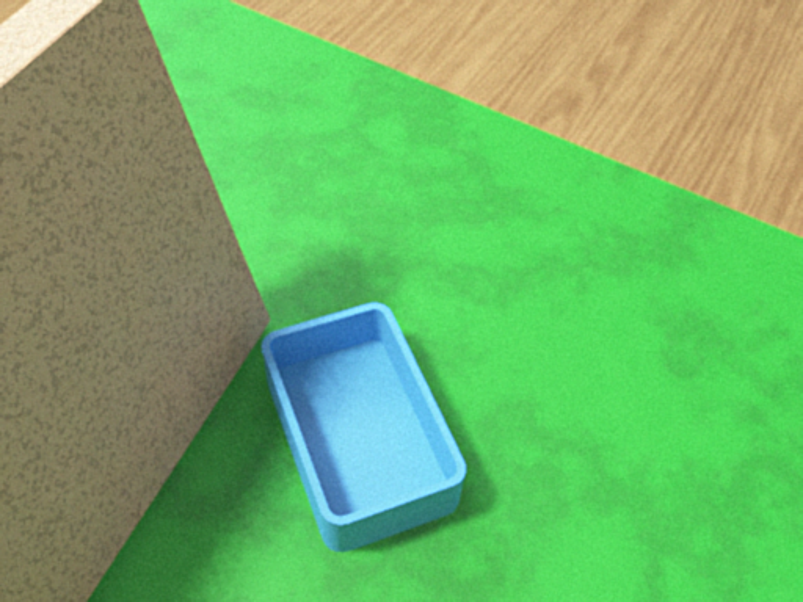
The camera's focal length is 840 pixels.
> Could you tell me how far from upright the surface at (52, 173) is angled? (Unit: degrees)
12°
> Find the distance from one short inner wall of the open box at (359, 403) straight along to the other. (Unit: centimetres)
7 centimetres
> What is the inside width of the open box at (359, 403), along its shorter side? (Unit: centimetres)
4 centimetres
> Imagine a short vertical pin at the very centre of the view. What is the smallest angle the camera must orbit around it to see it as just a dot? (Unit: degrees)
38°
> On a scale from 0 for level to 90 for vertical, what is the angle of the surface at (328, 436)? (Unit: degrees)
0°
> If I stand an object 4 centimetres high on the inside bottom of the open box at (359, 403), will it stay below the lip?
nope
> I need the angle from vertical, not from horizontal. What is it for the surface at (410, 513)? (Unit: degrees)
0°
